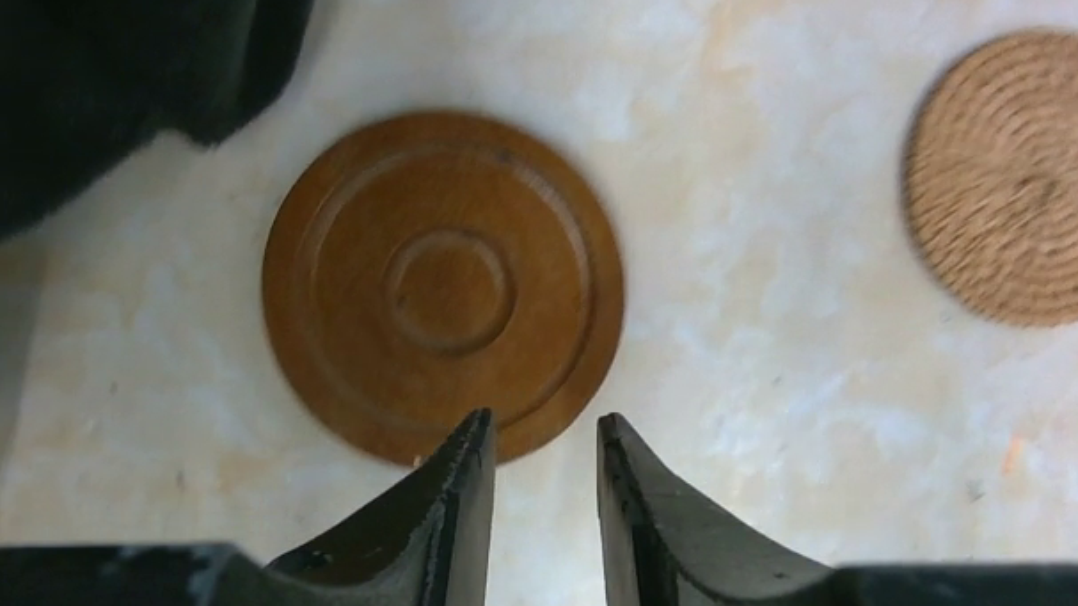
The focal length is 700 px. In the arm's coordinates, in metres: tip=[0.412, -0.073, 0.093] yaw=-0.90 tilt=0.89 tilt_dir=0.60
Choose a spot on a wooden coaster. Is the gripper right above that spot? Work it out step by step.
Wooden coaster: at (444, 278)
Spot straight below the gripper: (528, 407)
Gap right in the picture ≈ -0.027 m
Gap up in the picture ≈ 0.040 m
Picture right, in the arm's axes = (cos(yaw), sin(yaw)) = (cos(-0.90), sin(-0.90)) = (0.622, -0.783)
Picture up, in the arm's axes = (-sin(yaw), cos(yaw)) = (0.783, 0.622)
Move = gap right × picture right + gap up × picture up = -0.027 × (0.622, -0.783) + 0.040 × (0.783, 0.622) = (0.015, 0.046) m
Goal = tip + move = (0.412, -0.073) + (0.015, 0.046) = (0.427, -0.027) m
Distance to move = √(0.015² + 0.046²) = 0.048 m
Lined up (within 0.02 m)? 0.048 ≥ 0.02, so no
